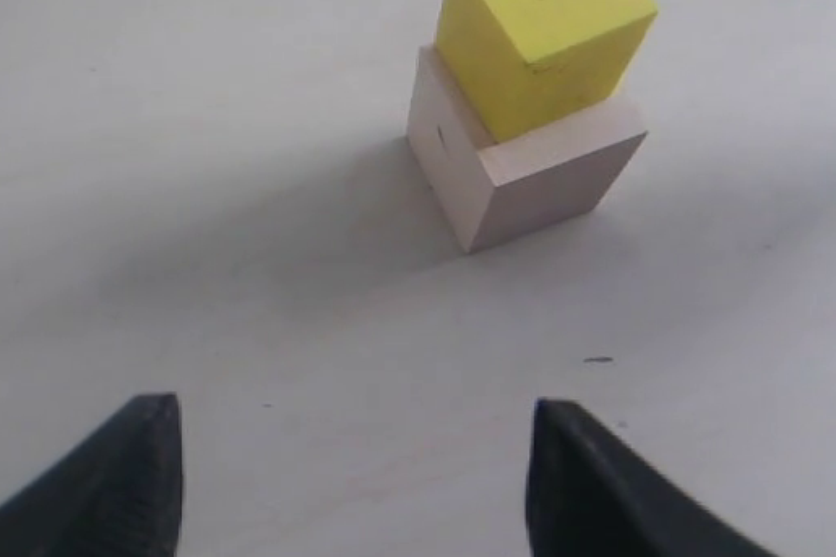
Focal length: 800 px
From the end effector fingertips to the small wooden cube at 512,189 it is 0.25 m.
For alignment with the bright yellow cube at 544,20, the direction of travel is right.
To line up on the bright yellow cube at 544,20, the camera view shows the gripper should go up.
Only counting the approach direction, the bright yellow cube at 544,20 is forward of the fingertip plane by 0.22 m.
